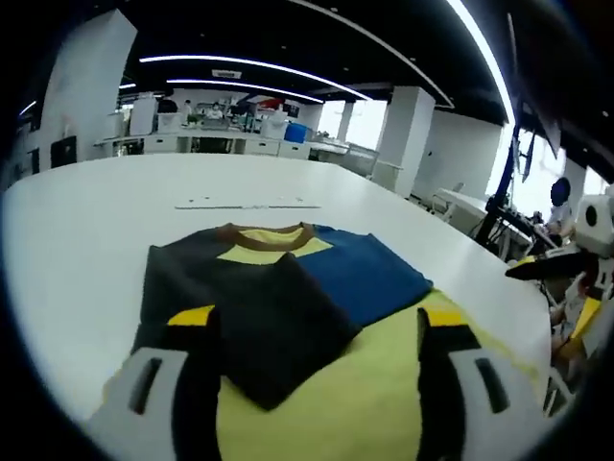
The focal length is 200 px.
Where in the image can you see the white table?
[86,221]

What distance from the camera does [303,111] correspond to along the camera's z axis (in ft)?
21.06

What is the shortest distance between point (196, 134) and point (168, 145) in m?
0.34

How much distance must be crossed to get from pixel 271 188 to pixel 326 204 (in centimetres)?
14.3

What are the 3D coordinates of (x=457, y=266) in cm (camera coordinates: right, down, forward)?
(28.2, 8.0, 32.6)

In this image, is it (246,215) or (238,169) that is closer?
(246,215)

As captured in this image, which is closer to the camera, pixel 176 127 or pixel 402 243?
pixel 402 243

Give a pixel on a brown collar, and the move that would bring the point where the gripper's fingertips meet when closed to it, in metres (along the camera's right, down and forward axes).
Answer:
(267, 234), offset (-0.067, -0.038, 0.158)

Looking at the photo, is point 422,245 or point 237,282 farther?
point 422,245

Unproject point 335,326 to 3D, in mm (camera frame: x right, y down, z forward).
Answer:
(17, 85, 158)

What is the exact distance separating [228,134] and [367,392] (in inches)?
98.94

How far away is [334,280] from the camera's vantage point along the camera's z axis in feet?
0.74

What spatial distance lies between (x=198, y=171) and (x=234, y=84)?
675.2 cm

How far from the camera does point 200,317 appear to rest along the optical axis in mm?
86

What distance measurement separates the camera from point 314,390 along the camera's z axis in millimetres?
110

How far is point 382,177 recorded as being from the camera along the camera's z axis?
12.139 feet

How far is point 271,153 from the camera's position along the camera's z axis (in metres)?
2.20

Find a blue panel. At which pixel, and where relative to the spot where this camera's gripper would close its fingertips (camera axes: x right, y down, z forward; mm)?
(368, 274), offset (70, 11, 123)

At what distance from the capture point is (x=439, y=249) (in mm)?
384

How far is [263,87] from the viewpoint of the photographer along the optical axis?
5441mm
